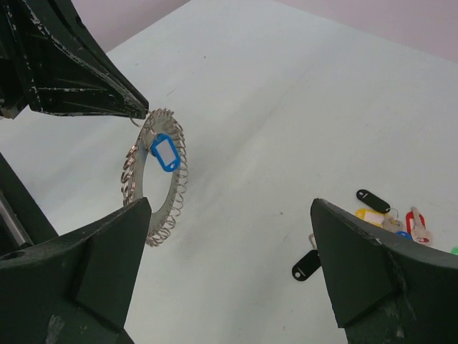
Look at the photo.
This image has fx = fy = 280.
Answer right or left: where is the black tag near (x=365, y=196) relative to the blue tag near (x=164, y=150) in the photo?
right
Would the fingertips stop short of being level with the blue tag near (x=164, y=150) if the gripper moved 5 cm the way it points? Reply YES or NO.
YES
